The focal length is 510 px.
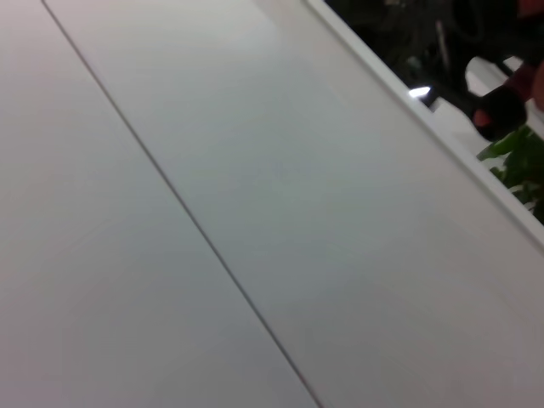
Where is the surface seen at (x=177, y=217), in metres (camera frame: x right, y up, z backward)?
(-0.113, -0.013, -0.576)

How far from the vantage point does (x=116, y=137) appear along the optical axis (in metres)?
0.612

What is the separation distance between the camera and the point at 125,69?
0.697 meters

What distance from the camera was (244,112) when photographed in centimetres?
76.3

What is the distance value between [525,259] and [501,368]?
0.880 ft

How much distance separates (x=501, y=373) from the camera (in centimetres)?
65.8

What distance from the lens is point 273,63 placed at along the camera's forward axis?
899 mm

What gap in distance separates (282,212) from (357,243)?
0.371 feet

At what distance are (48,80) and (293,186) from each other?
0.331m

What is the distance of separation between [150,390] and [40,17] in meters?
0.514

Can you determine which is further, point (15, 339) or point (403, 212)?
point (403, 212)

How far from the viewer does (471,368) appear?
63.8 centimetres

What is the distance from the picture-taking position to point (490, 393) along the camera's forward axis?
24.70 inches

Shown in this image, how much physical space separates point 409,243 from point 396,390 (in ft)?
0.794

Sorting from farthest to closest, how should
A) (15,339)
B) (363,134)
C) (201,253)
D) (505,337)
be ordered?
(363,134)
(505,337)
(201,253)
(15,339)

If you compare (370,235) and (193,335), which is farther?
(370,235)

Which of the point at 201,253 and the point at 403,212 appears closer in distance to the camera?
the point at 201,253

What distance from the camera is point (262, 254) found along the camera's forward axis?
23.56 inches

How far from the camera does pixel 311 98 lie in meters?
0.885

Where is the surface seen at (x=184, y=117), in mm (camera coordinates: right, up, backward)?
(-126, 117, -691)

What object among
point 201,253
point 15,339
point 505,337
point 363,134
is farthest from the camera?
point 363,134

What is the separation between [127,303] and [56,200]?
132mm

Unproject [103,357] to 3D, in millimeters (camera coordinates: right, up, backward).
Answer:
(-150, -131, -447)
